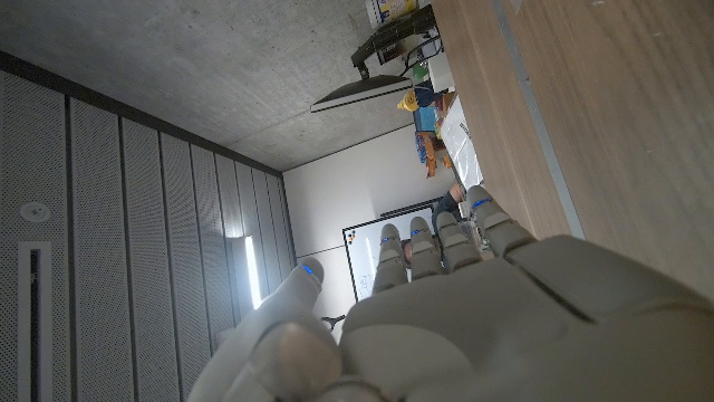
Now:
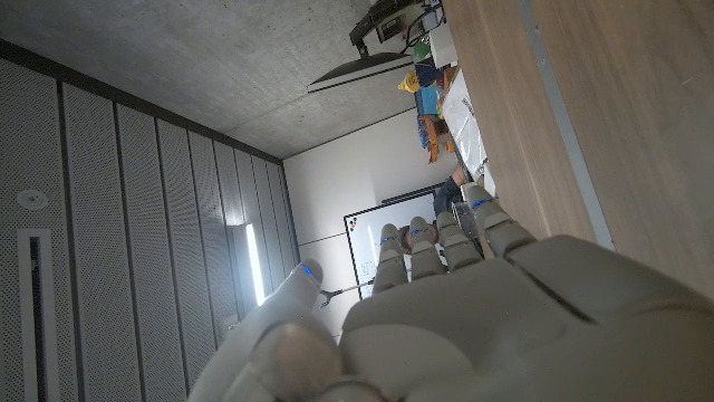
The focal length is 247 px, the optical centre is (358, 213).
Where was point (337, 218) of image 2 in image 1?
[336, 230]
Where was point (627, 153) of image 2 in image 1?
[607, 200]
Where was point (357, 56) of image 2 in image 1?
[358, 76]
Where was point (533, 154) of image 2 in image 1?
[527, 186]
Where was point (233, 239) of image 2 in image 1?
[232, 251]
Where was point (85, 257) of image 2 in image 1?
[84, 270]
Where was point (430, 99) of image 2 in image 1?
[428, 117]
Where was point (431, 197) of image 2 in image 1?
[428, 211]
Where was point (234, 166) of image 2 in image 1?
[235, 179]
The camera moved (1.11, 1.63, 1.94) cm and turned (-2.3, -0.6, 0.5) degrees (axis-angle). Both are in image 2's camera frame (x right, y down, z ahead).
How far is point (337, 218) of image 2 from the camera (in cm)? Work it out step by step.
In image 1: (336, 230)
Lens distortion: small
Corrected for the turn = (336, 230) rotated by (2.3, 0.6, -0.5) degrees = (339, 220)
Parallax in x = 339 − 337 = 2 px, too small to triangulate
Depth ≈ 248.6 cm
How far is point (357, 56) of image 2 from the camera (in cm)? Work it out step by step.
In image 1: (358, 76)
Lens distortion: small, but non-square pixels can throw off triangulation
Depth ≈ 154.0 cm
